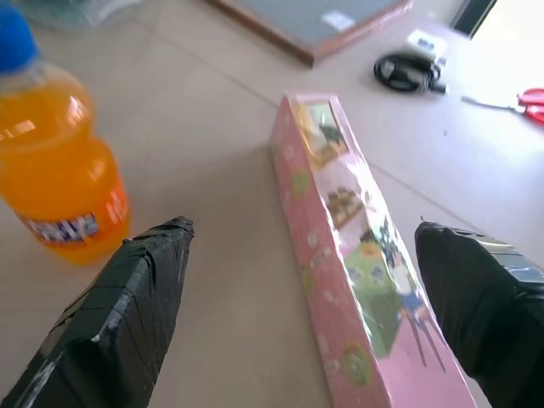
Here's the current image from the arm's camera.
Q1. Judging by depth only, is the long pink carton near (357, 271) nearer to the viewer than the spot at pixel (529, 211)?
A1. yes

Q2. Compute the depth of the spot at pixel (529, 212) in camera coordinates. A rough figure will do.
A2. approx. 32 cm

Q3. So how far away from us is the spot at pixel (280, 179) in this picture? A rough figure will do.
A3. approx. 28 cm

